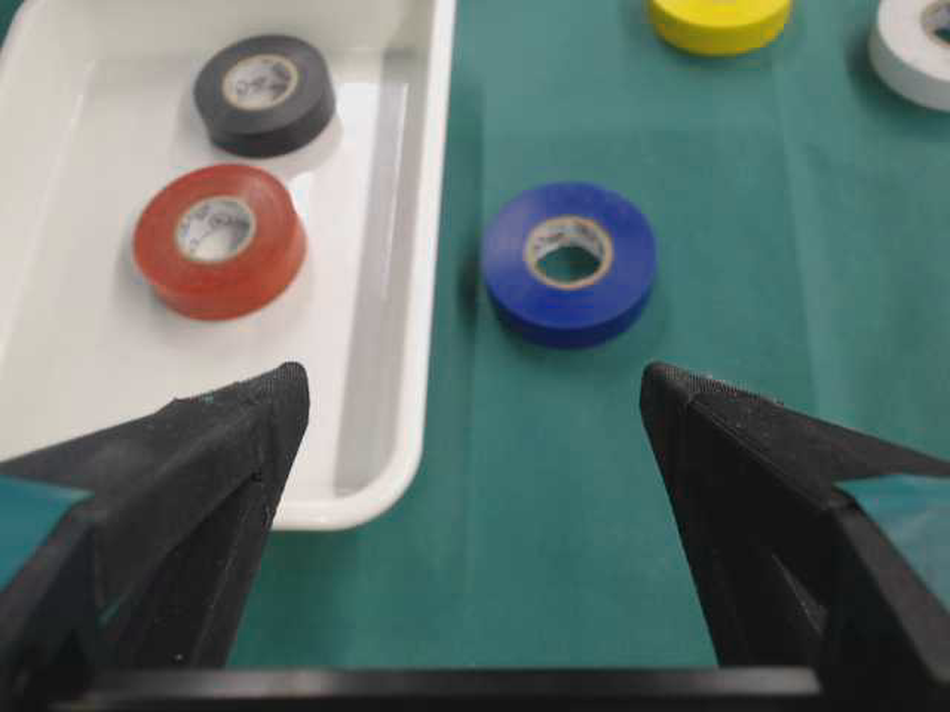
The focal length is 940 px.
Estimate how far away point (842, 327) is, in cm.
39.7
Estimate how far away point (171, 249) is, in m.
0.419
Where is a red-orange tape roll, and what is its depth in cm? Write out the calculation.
Location: (218, 238)
Edge pixels: (147, 279), (291, 207)
Apparent size = √((291 - 147)² + (279 - 207)²) = 161 px
Real size ≈ 7.1 cm
Depth = focal length × real size / apparent size = 940 × 7.1 / 161 = 41.5 cm
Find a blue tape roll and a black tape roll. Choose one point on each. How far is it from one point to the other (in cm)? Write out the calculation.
Blue tape roll: pixel (561, 315), depth ≈ 39.2 cm
Black tape roll: pixel (264, 100), depth ≈ 48.2 cm
Difference across the image ≈ 18.2 cm
Depth difference = 48.2 - 39.2 = 9.0 cm
Straight-line distance = √(difference across the image² + depth difference²) = √(18.2² + 9.0²) = 20.3 cm
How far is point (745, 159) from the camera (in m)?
0.444
